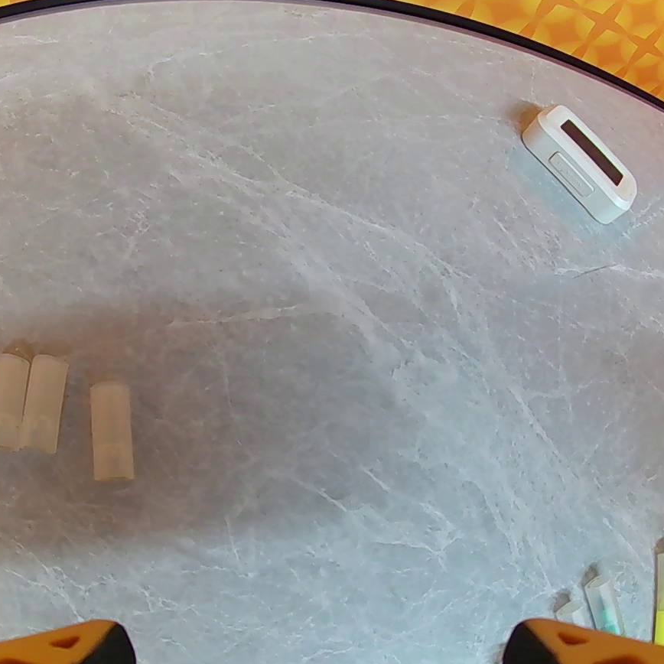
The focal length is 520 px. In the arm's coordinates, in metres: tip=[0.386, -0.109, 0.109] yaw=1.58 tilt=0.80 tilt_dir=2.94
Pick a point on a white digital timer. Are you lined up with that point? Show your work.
White digital timer: pixel (558, 138)
Going straight down, the gripper lands at: (225, 587)
Error right in the image: about 0.199 m
Error up in the image: about 0.257 m
Image right, in the arm's axes = (cos(yaw), sin(yaw)) = (cos(1.58), sin(1.58)) = (-0.009, 1.000)
Image up, in the arm's axes = (-sin(yaw), cos(yaw)) = (-1.000, -0.009)
Move = error right * image right + error up * image up = 0.199 * (-0.009, 1.000) + 0.257 * (-1.000, -0.009) = (-0.259, 0.197) m
Target = tip + move = (0.386, -0.109) + (-0.259, 0.197) = (0.127, 0.088) m
Length of the move = sqrt((-0.259)^2 + 0.197^2) = 0.325 m
Lined up (within 0.02 m)? 0.325 >= 0.02, so no
